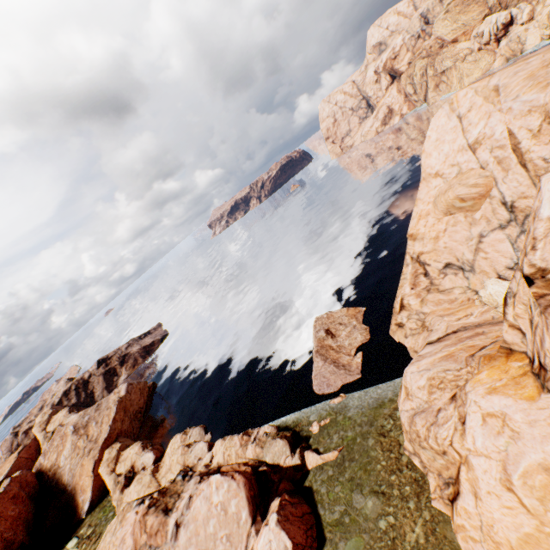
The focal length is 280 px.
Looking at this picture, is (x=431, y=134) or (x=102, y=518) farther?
(x=102, y=518)

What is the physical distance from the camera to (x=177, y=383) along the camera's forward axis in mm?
61625

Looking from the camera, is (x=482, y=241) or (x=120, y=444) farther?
(x=120, y=444)

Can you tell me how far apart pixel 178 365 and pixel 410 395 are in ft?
199

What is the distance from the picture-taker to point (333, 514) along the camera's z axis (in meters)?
20.2

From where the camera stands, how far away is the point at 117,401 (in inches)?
2154

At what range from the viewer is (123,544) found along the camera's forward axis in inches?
894

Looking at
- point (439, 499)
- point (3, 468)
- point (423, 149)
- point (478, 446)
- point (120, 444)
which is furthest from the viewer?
point (3, 468)

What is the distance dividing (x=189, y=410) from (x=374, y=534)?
40.0m

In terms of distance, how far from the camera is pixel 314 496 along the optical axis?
73.1 feet

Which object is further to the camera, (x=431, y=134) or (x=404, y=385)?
(x=431, y=134)

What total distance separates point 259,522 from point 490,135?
1378 inches

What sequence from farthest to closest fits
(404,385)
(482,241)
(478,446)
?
(482,241), (404,385), (478,446)

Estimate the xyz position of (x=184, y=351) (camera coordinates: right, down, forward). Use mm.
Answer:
(-24273, 20592, 73625)

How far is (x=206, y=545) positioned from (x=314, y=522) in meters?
8.49

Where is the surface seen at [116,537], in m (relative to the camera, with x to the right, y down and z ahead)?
(-13.67, 22.63, 23.70)

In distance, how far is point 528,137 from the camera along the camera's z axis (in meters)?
17.0

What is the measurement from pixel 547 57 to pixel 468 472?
25.2 m

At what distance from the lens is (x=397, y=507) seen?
1816 cm

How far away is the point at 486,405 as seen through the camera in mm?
14016

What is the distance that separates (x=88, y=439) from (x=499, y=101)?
78.1m

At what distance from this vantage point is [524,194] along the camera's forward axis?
19.4 metres

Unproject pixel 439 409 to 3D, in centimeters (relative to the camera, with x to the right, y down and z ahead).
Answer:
(1040, 850, 1738)
